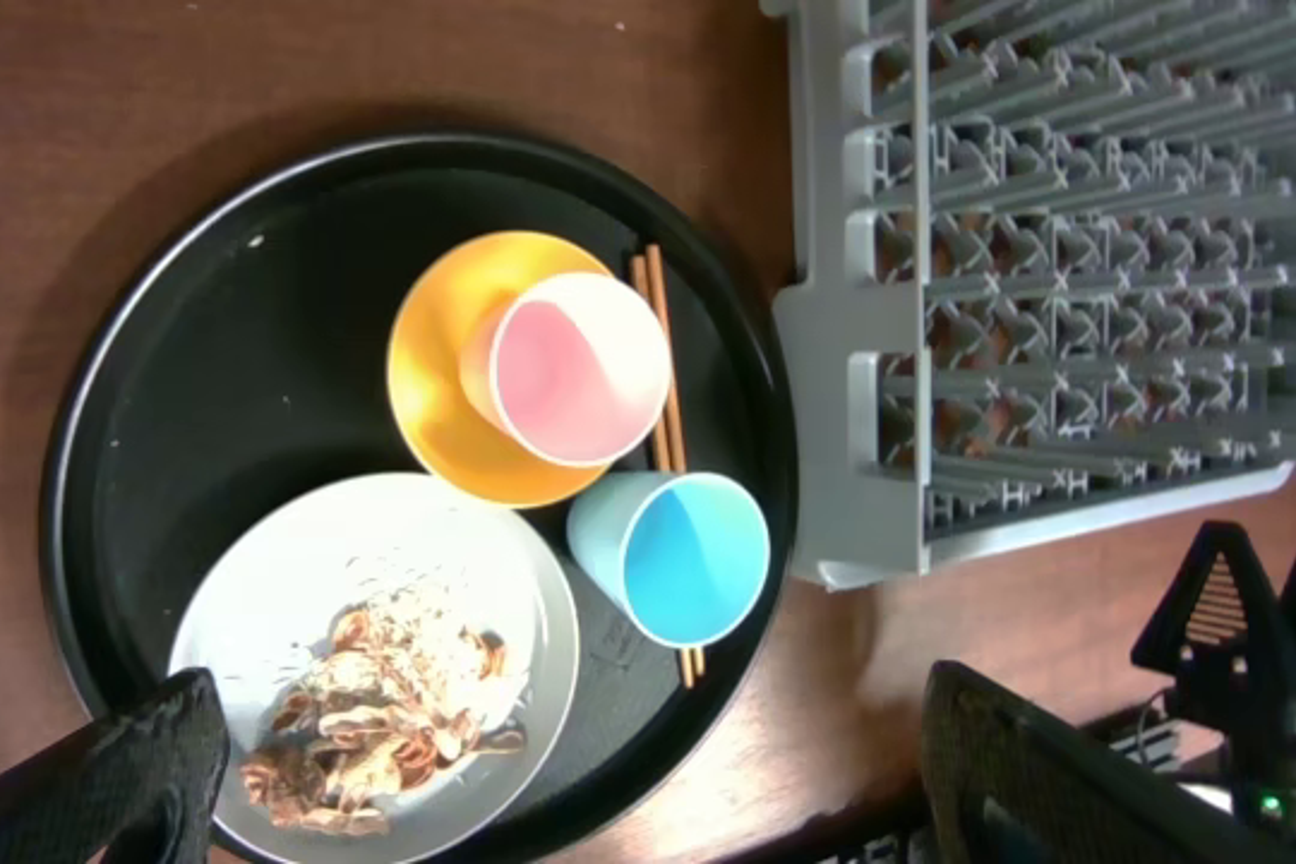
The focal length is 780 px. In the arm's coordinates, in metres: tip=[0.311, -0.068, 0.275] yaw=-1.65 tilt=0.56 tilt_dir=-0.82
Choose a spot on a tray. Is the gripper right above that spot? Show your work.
Tray: at (226, 409)
Going straight down, the gripper lands at: (333, 473)
Offset right in the image ≈ -0.045 m
Offset up in the image ≈ 0.031 m
Image right, in the arm's axes = (cos(yaw), sin(yaw)) = (cos(-1.65), sin(-1.65)) = (-0.079, -0.997)
Image up, in the arm's axes = (-sin(yaw), cos(yaw)) = (0.997, -0.079)
Move = offset right × image right + offset up × image up = -0.045 × (-0.079, -0.997) + 0.031 × (0.997, -0.079) = (0.034, 0.042) m
New position = tip + move = (0.311, -0.068) + (0.034, 0.042) = (0.345, -0.026) m
Distance to move = √(0.034² + 0.042²) = 0.054 m
Lined up (within 0.02 m)? 0.054 ≥ 0.02, so no
